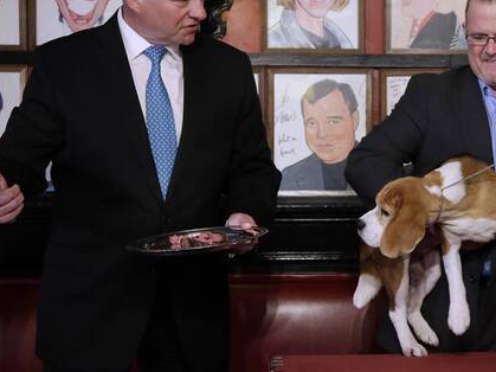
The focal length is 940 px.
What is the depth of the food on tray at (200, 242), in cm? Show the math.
Endpoints: (169, 243), (224, 238)
Physical size ≈ 13.6 cm
Apparent size = √((224 − 169)² + (243 − 238)²) = 55 px
Distance = focal length × physical size / apparent size = 940 × 13.6 / 55 = 232.4 cm
